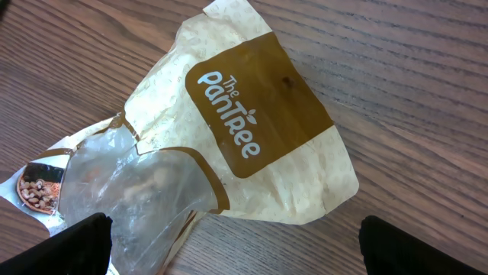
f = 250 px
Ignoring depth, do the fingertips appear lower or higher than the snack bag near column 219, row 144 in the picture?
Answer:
lower
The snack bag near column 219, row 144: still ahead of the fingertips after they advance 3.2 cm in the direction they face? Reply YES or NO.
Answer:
YES
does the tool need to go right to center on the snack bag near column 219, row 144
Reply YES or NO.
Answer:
NO
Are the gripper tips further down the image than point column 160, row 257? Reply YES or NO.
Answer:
NO
